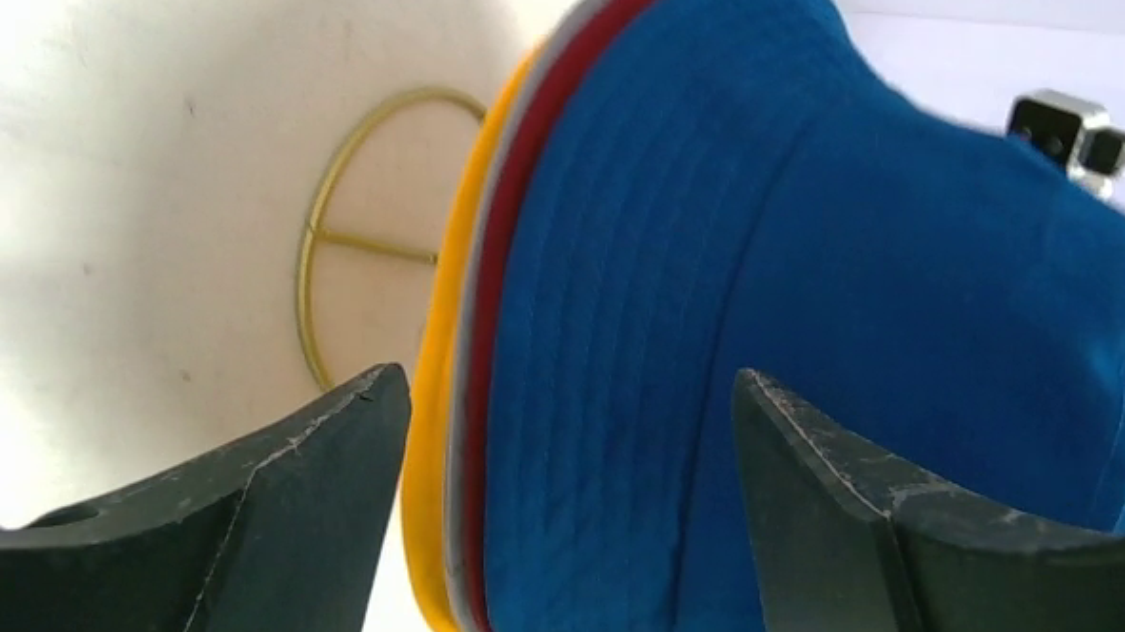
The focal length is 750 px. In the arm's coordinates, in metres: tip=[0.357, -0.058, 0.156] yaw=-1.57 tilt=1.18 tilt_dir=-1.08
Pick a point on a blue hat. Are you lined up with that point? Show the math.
Blue hat: at (743, 202)
Going straight down, the gripper lands at: (122, 269)
Error right in the image ~ 0.057 m
Error up in the image ~ 0.024 m
Image right, in the arm's axes = (cos(yaw), sin(yaw)) = (cos(-1.57), sin(-1.57)) = (0.001, -1.000)
Image up, in the arm's axes = (-sin(yaw), cos(yaw)) = (1.000, 0.001)
Move = error right * image right + error up * image up = 0.057 * (0.001, -1.000) + 0.024 * (1.000, 0.001) = (0.024, -0.057) m
Target = tip + move = (0.357, -0.058) + (0.024, -0.057) = (0.381, -0.115) m
Distance to move = sqrt(0.024**2 + (-0.057)**2) = 0.062 m
Lined up (within 0.02 m)? 0.062 >= 0.02, so no
